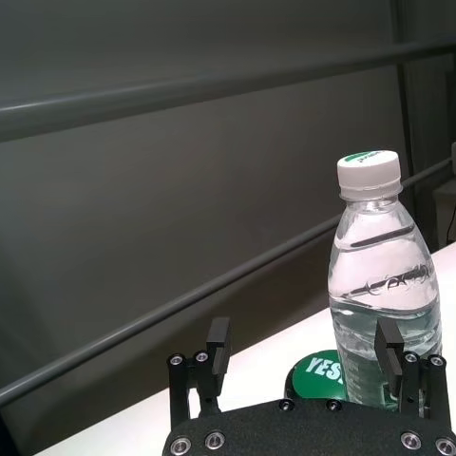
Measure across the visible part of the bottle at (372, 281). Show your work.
Real span ≈ 5.7 cm
Opposite edges: (329, 289), (435, 271)
Apparent span = √((435 - 329)² + (289 - 271)²) = 108 px
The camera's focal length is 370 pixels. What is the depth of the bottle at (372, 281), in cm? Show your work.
Depth = focal length × real span / apparent span = 370 × 5.7 / 108 = 19.5 cm
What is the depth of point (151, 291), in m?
0.78
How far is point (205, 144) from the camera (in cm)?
81.2
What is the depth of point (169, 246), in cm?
79.4
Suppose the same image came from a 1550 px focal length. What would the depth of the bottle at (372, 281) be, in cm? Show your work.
Depth = focal length × real span / apparent span = 1550 × 5.7 / 108 = 81.8 cm
